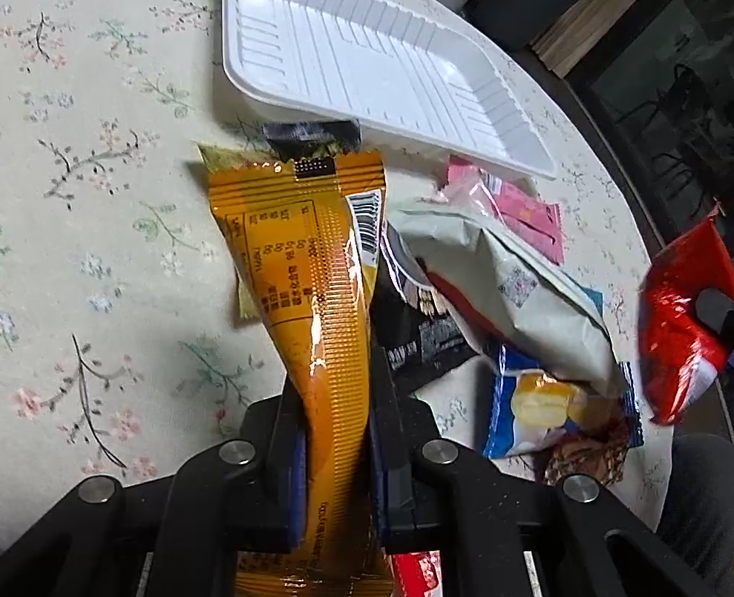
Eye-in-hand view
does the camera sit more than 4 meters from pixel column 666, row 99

no

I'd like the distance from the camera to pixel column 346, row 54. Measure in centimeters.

I'd say 32.5 centimeters.

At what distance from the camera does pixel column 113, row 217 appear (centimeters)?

Its depth is about 17.0 centimeters.

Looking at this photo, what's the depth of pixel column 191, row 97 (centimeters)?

I'd say 22.3 centimeters.

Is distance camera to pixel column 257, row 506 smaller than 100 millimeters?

yes

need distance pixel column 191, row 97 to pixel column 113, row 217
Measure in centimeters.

Around 9.5 centimeters.

